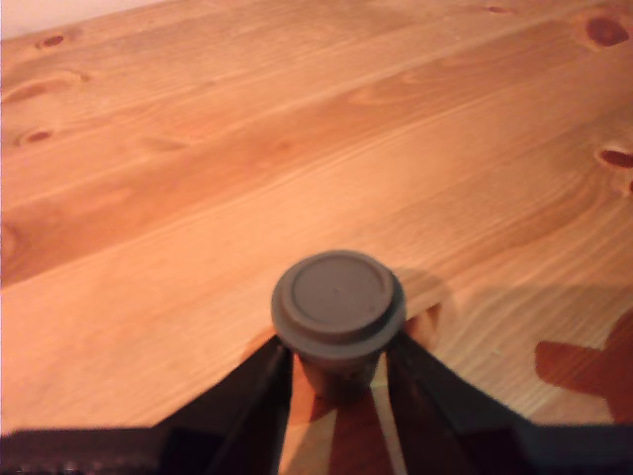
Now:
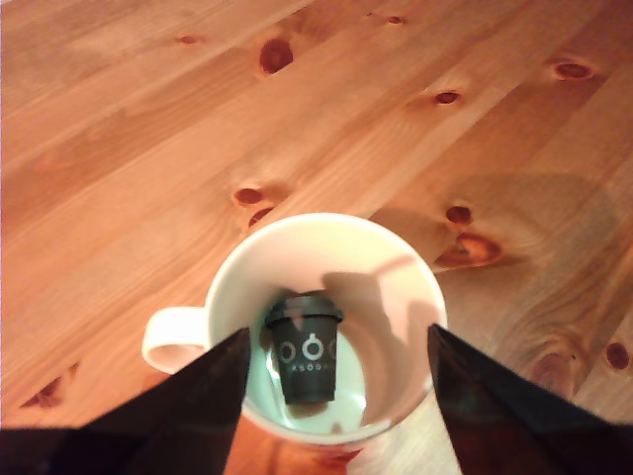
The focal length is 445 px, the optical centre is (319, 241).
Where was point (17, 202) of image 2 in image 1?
[336, 127]
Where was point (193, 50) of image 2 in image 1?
[506, 19]
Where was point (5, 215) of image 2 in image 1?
[324, 137]
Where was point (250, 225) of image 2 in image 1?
[631, 190]
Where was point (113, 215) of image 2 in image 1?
[448, 154]
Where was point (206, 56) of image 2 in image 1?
[522, 24]
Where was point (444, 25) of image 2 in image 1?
out of view
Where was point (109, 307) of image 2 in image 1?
[465, 249]
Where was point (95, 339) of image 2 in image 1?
[455, 283]
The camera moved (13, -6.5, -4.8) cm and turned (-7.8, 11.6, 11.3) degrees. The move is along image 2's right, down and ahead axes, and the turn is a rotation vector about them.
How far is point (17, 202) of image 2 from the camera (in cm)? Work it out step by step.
In image 1: (336, 127)
Lens distortion: small
With the camera's turn undone = (336, 127) rotated by (7.8, -11.6, -11.3) degrees = (214, 65)
Disparity in x = 214 - 17 = 197 px
Pixels from centre = 214 - 319 = -105 px
Depth = (focal length * move right - pixels from centre * move ahead) / disparity = (445 * 13 - (-105) * (-4.8)) / 197 = (5785 - 504) / 197 = 5281 / 197 = 26.8 cm
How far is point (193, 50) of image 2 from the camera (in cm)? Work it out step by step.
In image 1: (506, 19)
Lens distortion: small
With the camera's turn undone = (506, 19) rotated by (7.8, -11.6, -11.3) degrees = (365, -73)
Disparity in x = 365 - 193 = 172 px
Pixels from centre = 365 - 319 = 46 px
Depth = (focal length * move right - pixels from centre * move ahead) / disparity = (445 * 13 - 46 * (-4.8)) / 172 = (5785 - (-220.8)) / 172 = 6005.8 / 172 = 34.9 cm
